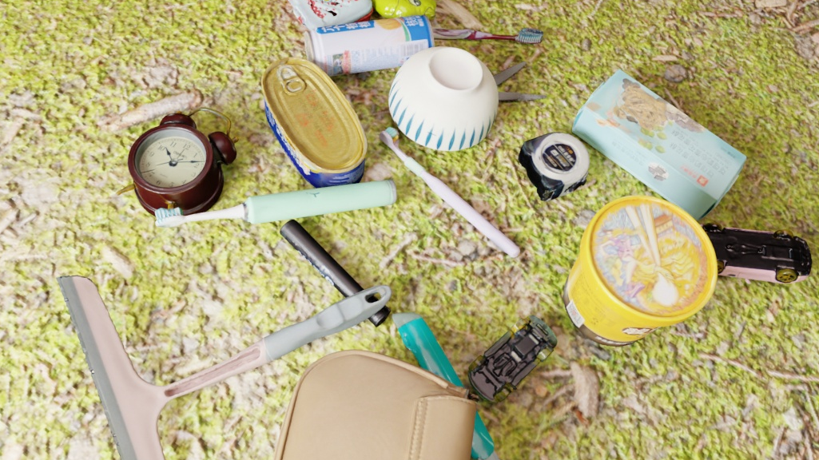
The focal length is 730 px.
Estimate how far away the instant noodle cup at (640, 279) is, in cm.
67.5
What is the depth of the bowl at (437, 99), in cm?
76.4
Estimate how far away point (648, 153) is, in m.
0.77
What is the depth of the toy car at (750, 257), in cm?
75.8
